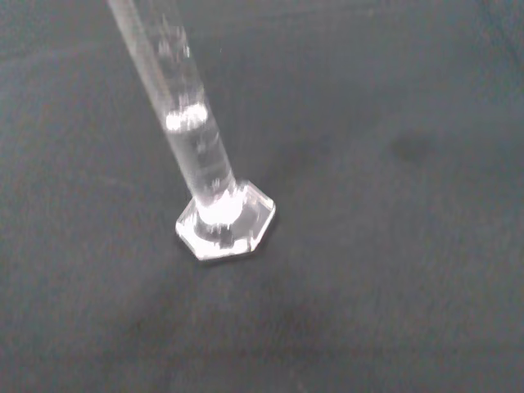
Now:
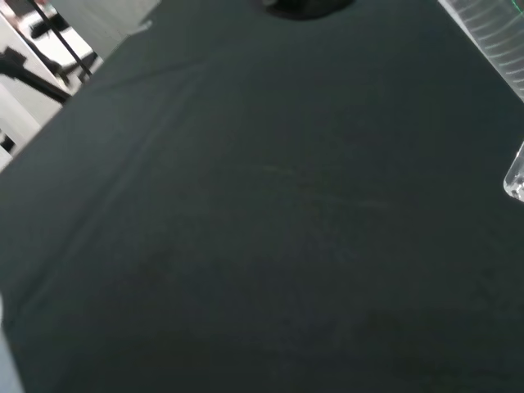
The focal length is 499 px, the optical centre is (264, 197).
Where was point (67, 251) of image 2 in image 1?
out of view
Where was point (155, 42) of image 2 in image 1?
out of view
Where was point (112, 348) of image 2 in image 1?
out of view
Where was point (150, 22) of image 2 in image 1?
out of view
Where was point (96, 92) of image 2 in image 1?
out of view
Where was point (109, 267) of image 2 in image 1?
out of view
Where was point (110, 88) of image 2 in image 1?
out of view
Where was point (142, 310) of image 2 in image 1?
out of view
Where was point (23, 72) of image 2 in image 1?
out of view
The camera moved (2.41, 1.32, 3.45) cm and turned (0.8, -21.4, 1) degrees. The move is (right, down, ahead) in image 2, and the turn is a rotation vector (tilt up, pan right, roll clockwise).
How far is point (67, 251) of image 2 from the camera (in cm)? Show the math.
In image 1: out of view, so can't triangulate
Depth by eye: about 38.9 cm
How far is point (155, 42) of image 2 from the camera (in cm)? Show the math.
In image 1: out of view, so can't triangulate
Depth by eye: about 67.9 cm
